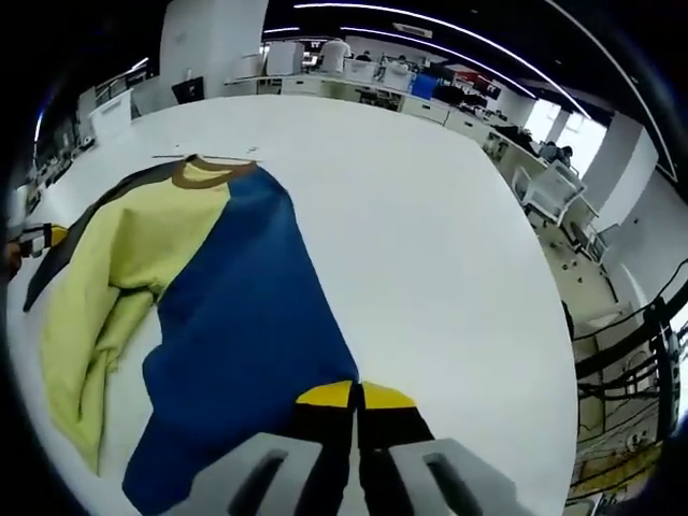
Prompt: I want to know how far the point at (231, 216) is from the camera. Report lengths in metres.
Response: It's 0.179 m away.

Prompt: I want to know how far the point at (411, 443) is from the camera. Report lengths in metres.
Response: It's 0.058 m away.

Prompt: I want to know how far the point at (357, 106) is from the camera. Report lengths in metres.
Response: It's 0.590 m away.

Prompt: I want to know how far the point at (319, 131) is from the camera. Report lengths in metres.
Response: It's 0.373 m away.

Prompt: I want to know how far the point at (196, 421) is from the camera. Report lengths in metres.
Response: It's 0.080 m away.

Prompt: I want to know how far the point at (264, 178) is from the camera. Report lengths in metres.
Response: It's 0.230 m away.

